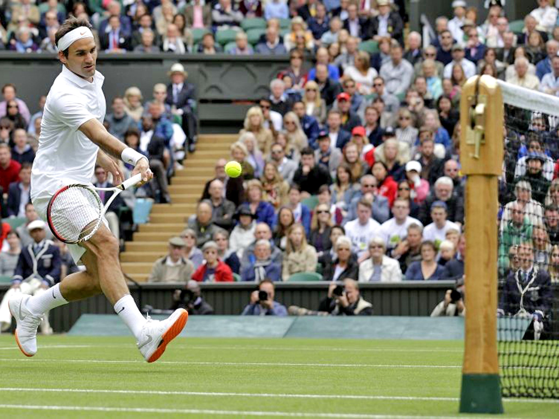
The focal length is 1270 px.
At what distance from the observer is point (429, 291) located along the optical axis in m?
17.8

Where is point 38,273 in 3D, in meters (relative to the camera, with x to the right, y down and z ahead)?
(-3.68, 0.97, 19.38)

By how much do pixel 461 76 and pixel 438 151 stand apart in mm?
2250

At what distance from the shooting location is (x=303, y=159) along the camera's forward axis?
21.4 metres

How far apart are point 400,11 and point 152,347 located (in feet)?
68.0

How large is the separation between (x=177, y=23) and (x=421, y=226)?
1009 cm

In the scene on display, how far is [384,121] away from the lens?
73.6ft

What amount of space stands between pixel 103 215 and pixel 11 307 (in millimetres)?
1492

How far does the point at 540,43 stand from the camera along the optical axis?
23.2 m

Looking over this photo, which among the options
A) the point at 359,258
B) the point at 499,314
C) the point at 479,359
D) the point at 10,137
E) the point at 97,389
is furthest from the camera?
the point at 10,137

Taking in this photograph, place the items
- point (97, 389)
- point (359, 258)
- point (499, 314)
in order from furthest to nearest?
point (359, 258) > point (499, 314) > point (97, 389)

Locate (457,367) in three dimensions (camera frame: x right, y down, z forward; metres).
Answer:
(1.36, 1.20, 9.68)

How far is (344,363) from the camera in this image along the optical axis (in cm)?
1017

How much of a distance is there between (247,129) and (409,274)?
583cm

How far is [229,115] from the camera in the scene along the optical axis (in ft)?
88.3

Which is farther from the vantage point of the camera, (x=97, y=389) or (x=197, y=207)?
(x=197, y=207)

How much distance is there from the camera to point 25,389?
7.38m

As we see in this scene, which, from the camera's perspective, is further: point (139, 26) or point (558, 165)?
point (139, 26)

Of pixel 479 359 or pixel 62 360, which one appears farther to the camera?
pixel 62 360

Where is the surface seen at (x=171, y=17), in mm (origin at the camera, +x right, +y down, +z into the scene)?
(-2303, -4109, 27094)

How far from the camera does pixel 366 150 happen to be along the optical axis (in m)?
21.6

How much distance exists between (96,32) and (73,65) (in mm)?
18626

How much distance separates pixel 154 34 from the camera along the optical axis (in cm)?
2731
